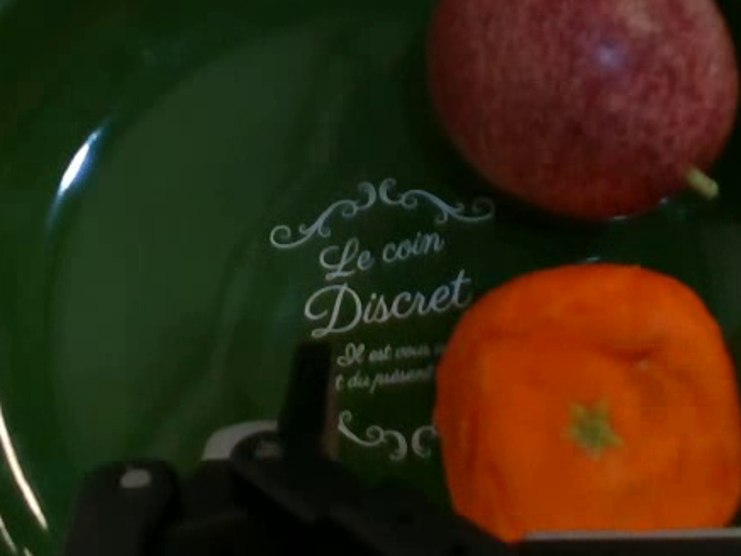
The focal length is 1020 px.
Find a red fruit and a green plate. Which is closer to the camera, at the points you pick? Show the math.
Red fruit: pixel (584, 63), depth ≈ 19.1 cm
Green plate: pixel (131, 209), depth ≈ 25.1 cm
Comparison: 19.1 < 25.1
Closer to the camera: red fruit
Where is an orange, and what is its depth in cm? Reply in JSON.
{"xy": [590, 404], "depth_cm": 18.3}
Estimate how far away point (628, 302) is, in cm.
18.8
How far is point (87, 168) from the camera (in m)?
0.253
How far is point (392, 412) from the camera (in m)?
0.234
